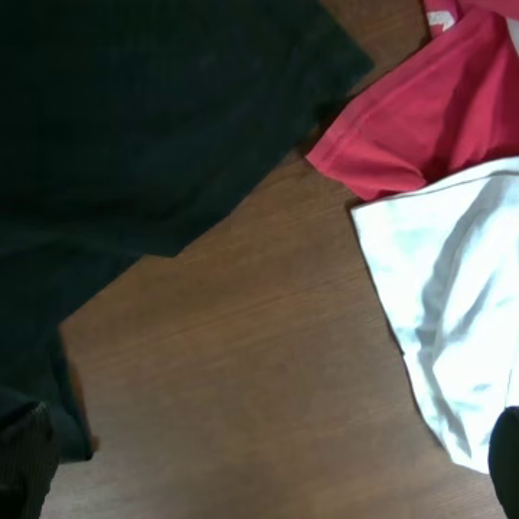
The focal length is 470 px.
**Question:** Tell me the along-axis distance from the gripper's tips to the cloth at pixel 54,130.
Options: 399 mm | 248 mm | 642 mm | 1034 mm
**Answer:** 248 mm

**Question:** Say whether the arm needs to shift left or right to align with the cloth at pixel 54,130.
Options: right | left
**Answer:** left

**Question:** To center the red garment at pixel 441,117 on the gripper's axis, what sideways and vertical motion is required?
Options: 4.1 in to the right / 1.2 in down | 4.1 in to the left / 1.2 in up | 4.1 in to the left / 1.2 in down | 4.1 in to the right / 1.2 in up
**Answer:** 4.1 in to the right / 1.2 in up

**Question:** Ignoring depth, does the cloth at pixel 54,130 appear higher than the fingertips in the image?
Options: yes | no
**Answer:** yes

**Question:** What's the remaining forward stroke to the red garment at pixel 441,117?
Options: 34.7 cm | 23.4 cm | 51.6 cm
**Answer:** 23.4 cm

